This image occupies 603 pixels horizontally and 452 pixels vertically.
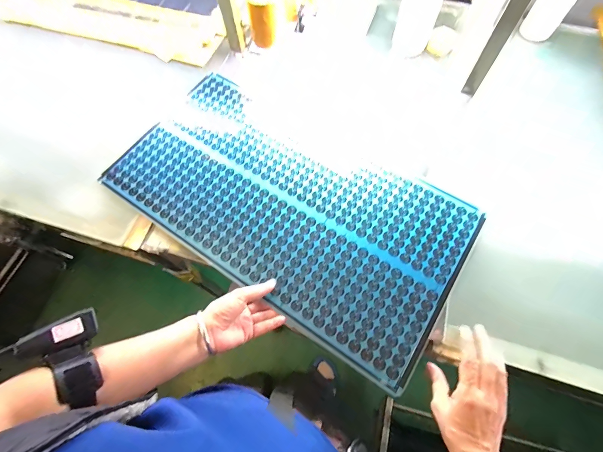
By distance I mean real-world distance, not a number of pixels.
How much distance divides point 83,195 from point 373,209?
21.90 inches

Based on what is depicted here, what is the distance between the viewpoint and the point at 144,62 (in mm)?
1199

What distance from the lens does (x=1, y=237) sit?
0.684 meters

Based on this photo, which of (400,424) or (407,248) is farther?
(400,424)

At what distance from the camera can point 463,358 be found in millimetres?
392

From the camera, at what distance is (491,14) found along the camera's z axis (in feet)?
2.041

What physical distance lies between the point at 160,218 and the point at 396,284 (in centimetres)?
41.7

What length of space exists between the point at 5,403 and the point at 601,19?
1.262 m

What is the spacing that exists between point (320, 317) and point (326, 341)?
1.32 inches

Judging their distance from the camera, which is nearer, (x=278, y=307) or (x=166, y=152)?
(x=278, y=307)

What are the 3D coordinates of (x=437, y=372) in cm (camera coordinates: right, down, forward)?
(19.3, 20.6, 43.6)

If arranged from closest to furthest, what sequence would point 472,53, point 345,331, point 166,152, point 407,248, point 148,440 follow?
point 148,440
point 345,331
point 407,248
point 166,152
point 472,53

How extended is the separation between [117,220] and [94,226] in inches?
1.99

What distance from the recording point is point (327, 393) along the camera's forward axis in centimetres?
110.0

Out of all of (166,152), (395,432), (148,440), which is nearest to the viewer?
(148,440)

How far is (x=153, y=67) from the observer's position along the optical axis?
1259 millimetres

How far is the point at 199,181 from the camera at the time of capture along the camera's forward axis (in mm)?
574

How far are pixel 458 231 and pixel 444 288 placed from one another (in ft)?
0.344

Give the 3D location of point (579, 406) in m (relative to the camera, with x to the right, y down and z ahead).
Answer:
(0.970, 0.630, 1.076)

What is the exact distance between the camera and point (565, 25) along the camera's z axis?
28.74 inches

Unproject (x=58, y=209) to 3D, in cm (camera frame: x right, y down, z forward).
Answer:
(-47.3, -3.3, 60.1)

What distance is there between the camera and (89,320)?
341 mm

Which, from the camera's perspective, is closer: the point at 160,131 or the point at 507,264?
the point at 507,264
